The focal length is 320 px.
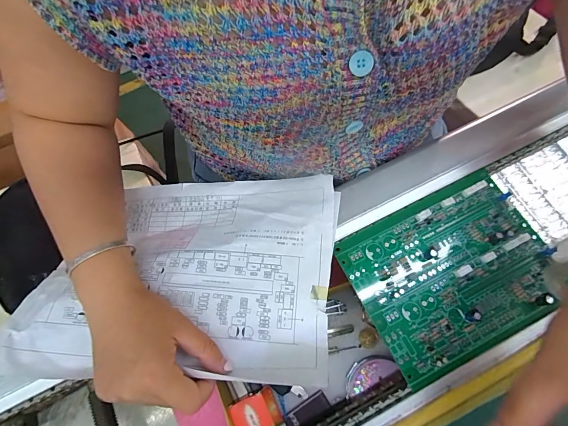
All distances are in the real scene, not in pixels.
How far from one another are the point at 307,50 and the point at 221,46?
0.188ft

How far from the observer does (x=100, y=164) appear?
308 millimetres

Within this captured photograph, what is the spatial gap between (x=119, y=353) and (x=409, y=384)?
9.05 inches

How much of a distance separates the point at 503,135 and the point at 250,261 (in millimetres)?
291

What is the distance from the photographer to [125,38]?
196mm

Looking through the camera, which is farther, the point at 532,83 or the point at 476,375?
the point at 532,83

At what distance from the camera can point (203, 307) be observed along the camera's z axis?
28.3cm

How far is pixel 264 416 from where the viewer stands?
12.10 inches

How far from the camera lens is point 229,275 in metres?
0.289

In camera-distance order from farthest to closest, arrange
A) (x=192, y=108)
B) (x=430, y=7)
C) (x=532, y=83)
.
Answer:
1. (x=532, y=83)
2. (x=192, y=108)
3. (x=430, y=7)

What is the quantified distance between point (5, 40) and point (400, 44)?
0.971 feet

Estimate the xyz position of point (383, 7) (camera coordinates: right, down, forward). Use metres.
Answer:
(0.065, -0.135, 0.208)

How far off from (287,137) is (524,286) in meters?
0.250

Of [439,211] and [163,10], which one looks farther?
[439,211]

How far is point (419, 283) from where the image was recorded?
29.7 cm

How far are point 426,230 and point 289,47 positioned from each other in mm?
212

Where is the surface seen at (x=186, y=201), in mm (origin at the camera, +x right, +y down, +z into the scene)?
(-109, -13, 350)

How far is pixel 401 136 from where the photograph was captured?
34.4 cm

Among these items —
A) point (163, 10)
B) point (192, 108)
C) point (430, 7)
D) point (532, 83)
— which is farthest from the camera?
point (532, 83)

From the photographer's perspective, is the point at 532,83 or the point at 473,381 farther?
the point at 532,83

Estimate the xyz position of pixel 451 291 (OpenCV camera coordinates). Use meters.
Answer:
(0.151, 0.071, 0.292)

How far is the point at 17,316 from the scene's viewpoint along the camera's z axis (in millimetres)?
290

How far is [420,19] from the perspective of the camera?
20.7 centimetres
